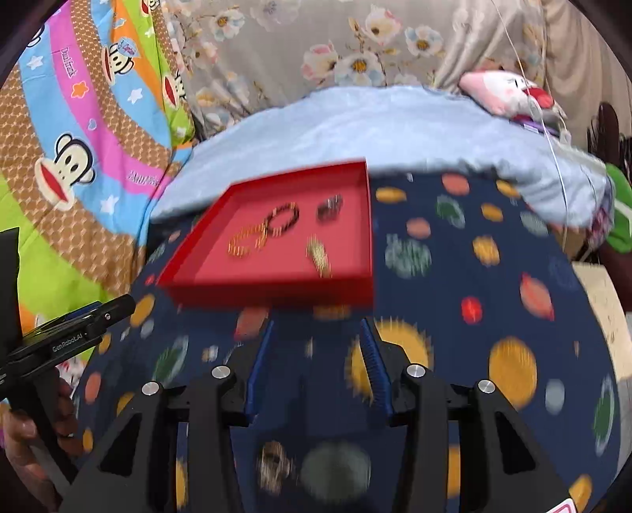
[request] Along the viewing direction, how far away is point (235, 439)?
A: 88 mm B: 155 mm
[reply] B
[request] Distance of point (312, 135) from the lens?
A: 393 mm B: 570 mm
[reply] B
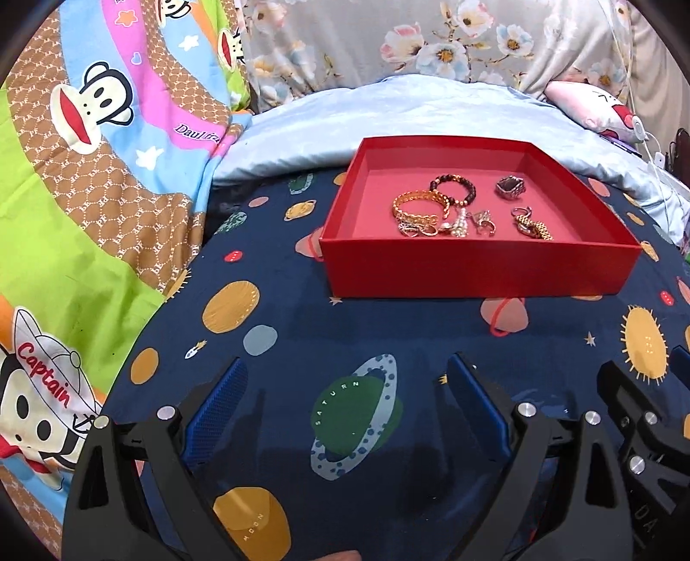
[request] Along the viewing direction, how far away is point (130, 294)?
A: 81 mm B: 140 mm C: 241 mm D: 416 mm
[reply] C
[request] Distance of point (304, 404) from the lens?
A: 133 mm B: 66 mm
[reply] A
